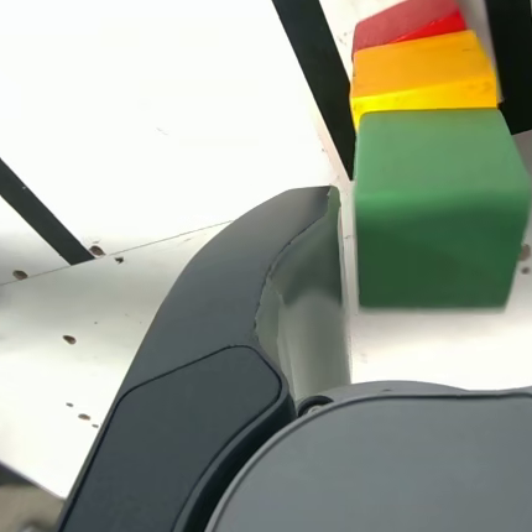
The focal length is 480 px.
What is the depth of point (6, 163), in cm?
25.6
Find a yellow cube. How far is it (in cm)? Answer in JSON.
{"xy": [443, 71], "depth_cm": 13.8}
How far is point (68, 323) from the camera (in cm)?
34.2
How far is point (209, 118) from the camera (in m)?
0.23
